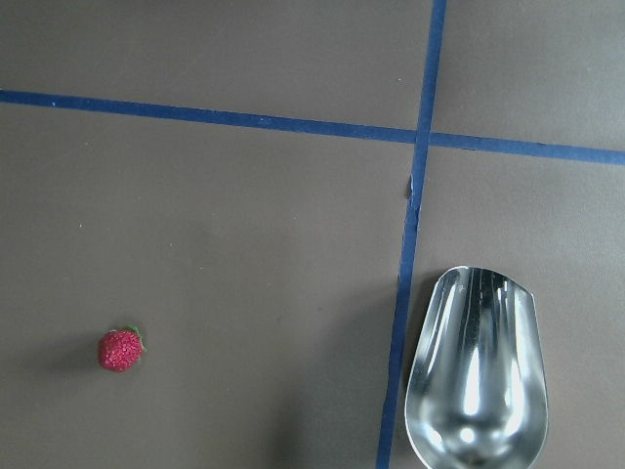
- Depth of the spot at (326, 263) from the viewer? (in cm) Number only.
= 34.2
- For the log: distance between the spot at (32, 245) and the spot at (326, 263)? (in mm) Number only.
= 229
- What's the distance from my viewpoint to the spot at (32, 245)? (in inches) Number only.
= 13.8
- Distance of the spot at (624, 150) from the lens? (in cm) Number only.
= 33.1
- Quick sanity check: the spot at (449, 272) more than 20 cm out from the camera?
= Yes
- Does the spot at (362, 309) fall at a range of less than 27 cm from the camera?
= No
